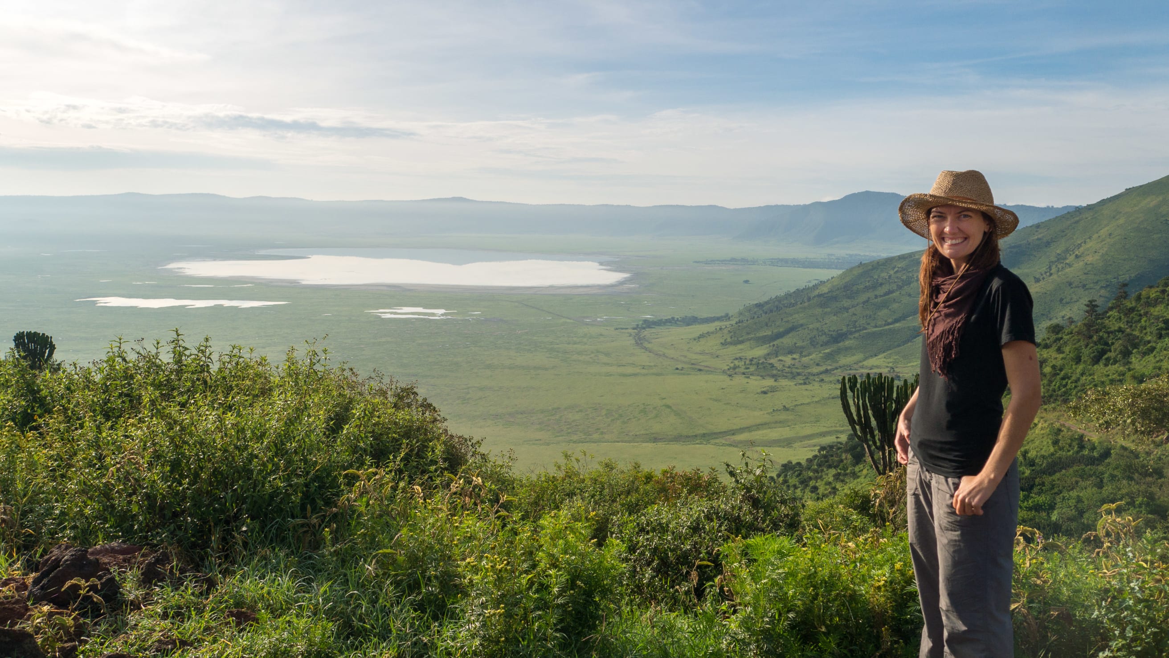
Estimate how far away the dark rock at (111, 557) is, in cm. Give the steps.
Edges: (87, 553), (142, 550)
Real span ≈ 26.6 cm
Span in pixels = √((142 − 87)² + (553 − 550)²) = 55 px
Focal length ≈ 680 px
Distance from the camera = focal length × real span ÷ span in pixels = 680 × 26.6 ÷ 55 = 328.9 cm
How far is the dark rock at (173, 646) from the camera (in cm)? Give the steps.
Edges: (151, 646), (191, 645)
Real span ≈ 16.4 cm
Span in pixels = √((191 − 151)² + (646 − 645)²) = 40 px
Distance from the camera = focal length × real span ÷ span in pixels = 680 × 16.4 ÷ 40 = 278.8 cm
